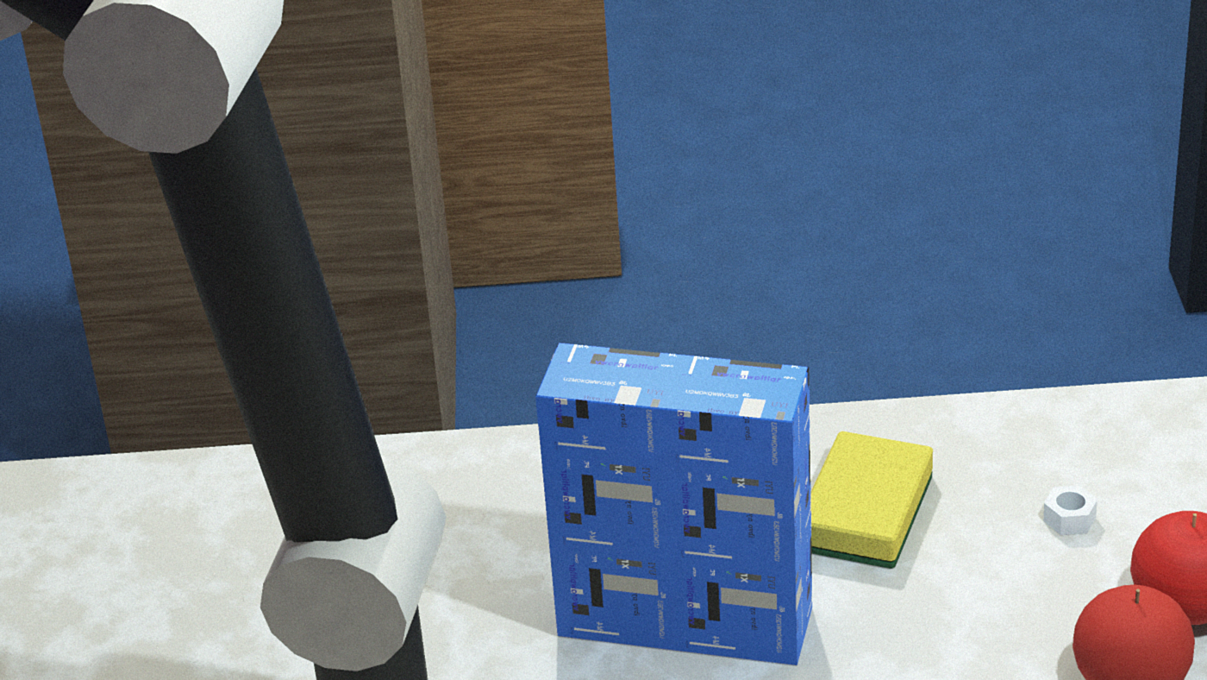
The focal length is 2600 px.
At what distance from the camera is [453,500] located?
187.7 centimetres

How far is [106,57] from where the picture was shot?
131.9 cm

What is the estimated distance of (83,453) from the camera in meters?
2.97

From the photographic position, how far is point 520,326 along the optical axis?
10.244ft

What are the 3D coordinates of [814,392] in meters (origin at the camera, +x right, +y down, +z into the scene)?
(0.242, 0.060, 2.984)

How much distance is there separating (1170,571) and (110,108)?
2.498 ft

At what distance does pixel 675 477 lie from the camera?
164.6cm

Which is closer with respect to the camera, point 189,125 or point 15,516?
point 189,125

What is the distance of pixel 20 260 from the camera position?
10.836 ft

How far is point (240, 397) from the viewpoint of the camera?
4.814 ft

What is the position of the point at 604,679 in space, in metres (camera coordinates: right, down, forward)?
(0.001, 0.224, 1.717)

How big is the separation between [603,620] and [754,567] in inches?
4.79

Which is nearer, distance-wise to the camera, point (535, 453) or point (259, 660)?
point (259, 660)

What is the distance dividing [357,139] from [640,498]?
952 mm

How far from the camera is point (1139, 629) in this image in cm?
163.0

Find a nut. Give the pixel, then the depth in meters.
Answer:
(1070,510), 1.828 meters

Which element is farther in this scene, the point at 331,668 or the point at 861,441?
the point at 861,441

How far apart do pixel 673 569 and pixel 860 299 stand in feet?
4.83
